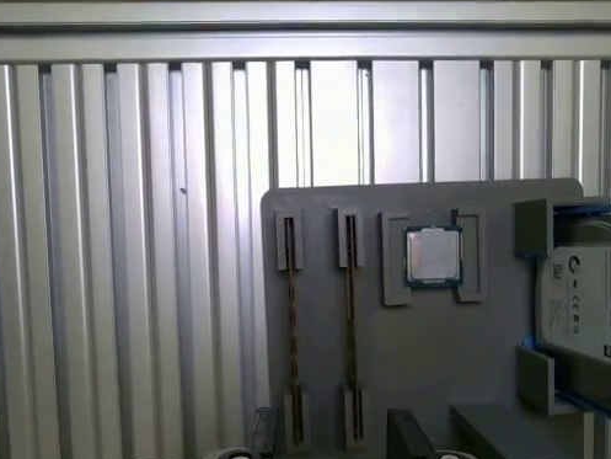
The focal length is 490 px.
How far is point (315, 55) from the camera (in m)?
0.30
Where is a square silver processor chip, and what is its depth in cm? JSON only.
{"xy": [434, 260], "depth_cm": 29.7}
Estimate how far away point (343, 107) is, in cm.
30.6
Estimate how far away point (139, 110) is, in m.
0.30
